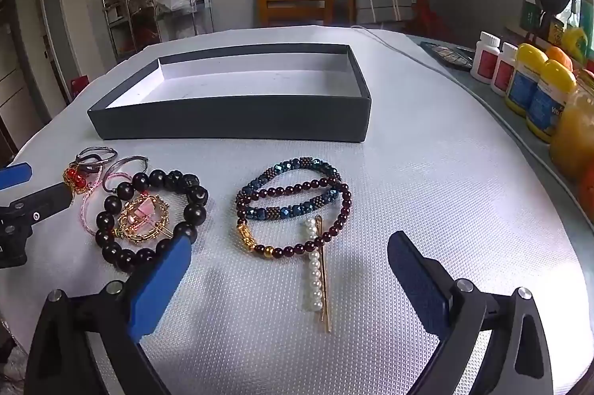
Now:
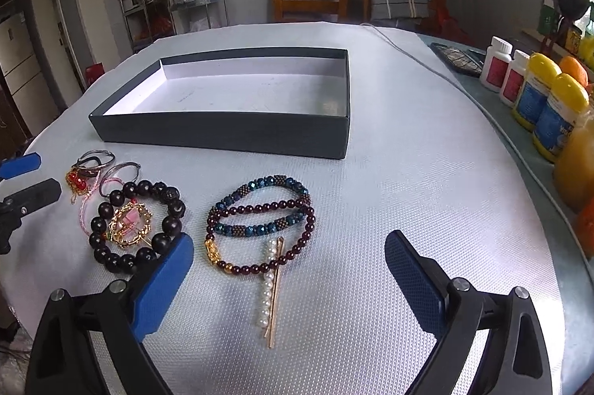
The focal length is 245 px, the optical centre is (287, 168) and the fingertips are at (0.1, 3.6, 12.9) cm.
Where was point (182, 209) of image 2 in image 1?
[204, 196]
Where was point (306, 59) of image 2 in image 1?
[308, 54]
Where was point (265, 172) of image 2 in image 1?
[288, 156]
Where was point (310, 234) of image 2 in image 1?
[349, 209]
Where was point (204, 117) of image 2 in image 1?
[221, 103]
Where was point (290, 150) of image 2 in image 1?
[309, 134]
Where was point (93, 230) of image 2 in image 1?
[99, 226]
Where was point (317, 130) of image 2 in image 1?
[339, 112]
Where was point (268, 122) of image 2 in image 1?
[286, 105]
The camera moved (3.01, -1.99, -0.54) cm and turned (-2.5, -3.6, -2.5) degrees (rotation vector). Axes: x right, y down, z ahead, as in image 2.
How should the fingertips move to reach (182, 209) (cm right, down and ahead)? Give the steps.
Same point in image 1: (204, 196)
Lens distortion: too large to triangulate
Depth ≈ 15.9 cm
Right of the camera ≈ -7.4 cm
Down from the camera ≈ 2.8 cm
Offset = (right, down, depth) − fingertips = (-7.4, 2.8, 15.9) − (0.1, 3.6, 12.9) = (-7.5, -0.8, 3.0) cm
Between the fingers? no
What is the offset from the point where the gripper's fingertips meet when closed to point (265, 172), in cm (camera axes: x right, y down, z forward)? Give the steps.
Same point in image 1: (288, 156)
Lens distortion: small
Without the rotation = (288, 156) rotated by (2.5, 3.6, 2.5) degrees = (304, 146)
Parallax in x = 304 − 265 = 39 px
Pixels from centre = 304 − 287 = 17 px
Depth = (focal length × move right − pixels from centre × move ahead) ÷ parallax = (245 × 3.01 − 17 × (-0.54)) ÷ 39 = (737.45 − (-9.18)) ÷ 39 = 746.63 ÷ 39 = 19.1 cm
Right of the camera = (x − centre x) × depth ÷ focal length = (265 − 287) × 19.1 ÷ 245 = -1.7 cm
Down from the camera = (y − centre y) × depth ÷ focal length = (172 − 168) × 19.1 ÷ 245 = 0.3 cm
Offset = (right, down, depth) − fingertips = (-1.7, 0.3, 19.1) − (0.1, 3.6, 12.9) = (-1.8, -3.3, 6.2) cm
Between the fingers? no
